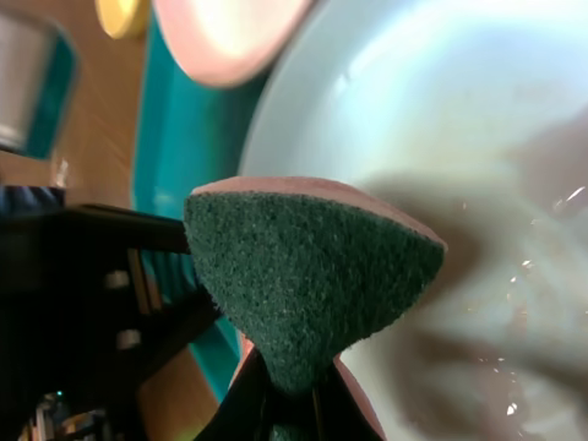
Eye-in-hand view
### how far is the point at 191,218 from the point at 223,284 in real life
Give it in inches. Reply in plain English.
roughly 0.6 inches

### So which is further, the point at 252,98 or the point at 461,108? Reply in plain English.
Probably the point at 252,98.

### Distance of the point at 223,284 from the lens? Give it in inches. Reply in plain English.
3.1 inches, roughly.

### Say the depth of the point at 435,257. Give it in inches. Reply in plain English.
3.1 inches, roughly.

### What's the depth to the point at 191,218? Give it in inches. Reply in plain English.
Somewhere near 3.2 inches.

